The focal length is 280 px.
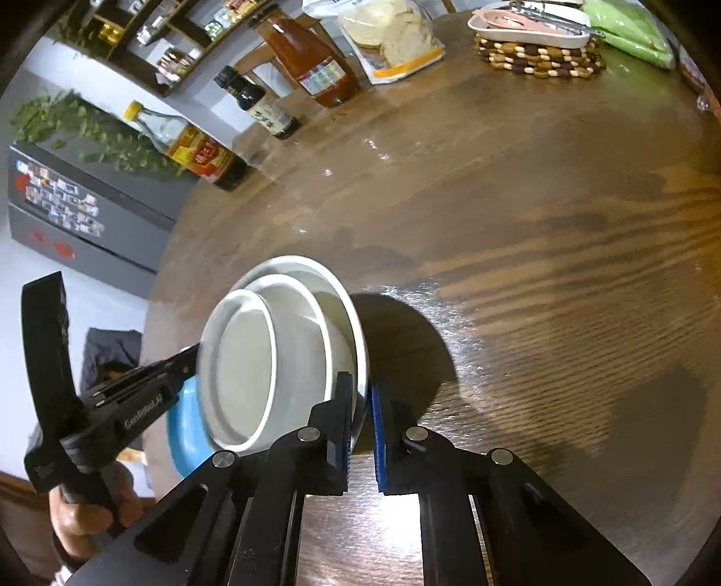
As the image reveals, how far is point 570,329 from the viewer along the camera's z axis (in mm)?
113

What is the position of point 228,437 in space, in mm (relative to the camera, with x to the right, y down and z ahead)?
(-73, 73, 132)

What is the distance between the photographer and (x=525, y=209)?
14.4 cm

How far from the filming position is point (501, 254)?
146 millimetres

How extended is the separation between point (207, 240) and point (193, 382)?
0.239 meters

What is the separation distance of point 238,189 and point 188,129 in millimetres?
135

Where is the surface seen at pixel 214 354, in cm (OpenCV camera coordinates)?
(-8.8, 2.8, 15.3)

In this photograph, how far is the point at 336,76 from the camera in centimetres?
26.5

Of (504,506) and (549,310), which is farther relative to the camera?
(549,310)

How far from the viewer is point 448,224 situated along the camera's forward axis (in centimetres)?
17.1

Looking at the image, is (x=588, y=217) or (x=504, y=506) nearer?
(x=504, y=506)

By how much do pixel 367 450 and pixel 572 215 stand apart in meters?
0.193

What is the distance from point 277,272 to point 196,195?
572 mm

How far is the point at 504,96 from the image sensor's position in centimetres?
17.3

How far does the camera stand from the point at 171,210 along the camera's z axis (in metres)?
1.060

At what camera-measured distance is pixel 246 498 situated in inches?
2.39

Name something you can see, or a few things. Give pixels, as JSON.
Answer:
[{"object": "outer white bowl", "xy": [355, 333]}]

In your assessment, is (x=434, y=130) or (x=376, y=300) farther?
(x=434, y=130)
